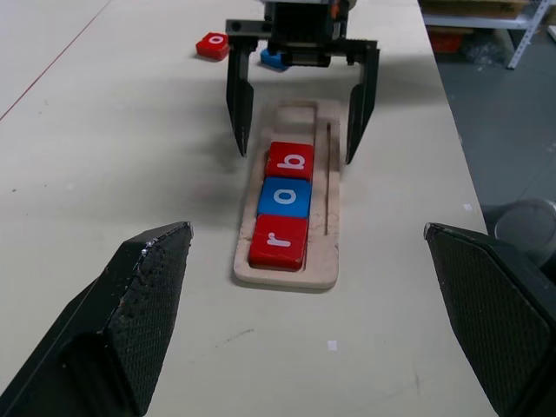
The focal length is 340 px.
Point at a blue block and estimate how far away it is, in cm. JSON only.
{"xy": [284, 195], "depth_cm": 21.7}
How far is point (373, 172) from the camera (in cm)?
24.0
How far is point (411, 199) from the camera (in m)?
0.23
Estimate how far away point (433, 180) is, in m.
0.23
